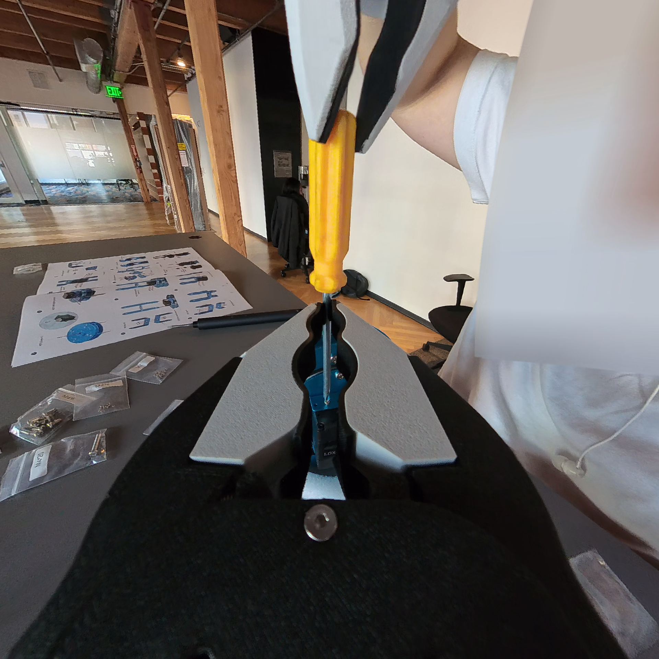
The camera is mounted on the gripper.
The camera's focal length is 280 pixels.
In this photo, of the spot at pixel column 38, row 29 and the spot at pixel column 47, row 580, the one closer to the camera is the spot at pixel column 47, row 580.
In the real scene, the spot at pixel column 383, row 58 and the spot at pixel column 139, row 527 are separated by 143 mm, point to point.
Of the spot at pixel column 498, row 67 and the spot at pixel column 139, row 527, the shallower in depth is the spot at pixel column 139, row 527.
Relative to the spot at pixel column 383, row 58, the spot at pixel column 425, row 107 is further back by 213 mm.
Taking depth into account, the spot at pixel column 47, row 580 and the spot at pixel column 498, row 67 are 514 mm apart.
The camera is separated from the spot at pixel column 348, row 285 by 3378 mm.
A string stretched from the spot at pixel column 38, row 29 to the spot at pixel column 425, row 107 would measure 8218 mm.
